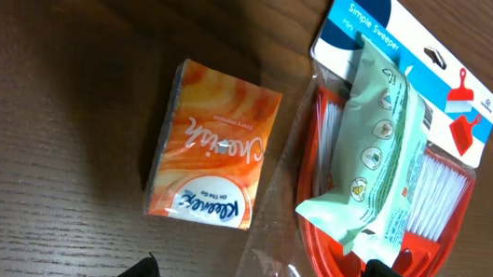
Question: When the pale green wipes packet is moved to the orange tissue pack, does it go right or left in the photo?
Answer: left

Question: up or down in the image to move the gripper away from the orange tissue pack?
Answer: down

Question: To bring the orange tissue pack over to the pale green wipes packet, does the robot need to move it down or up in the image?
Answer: down

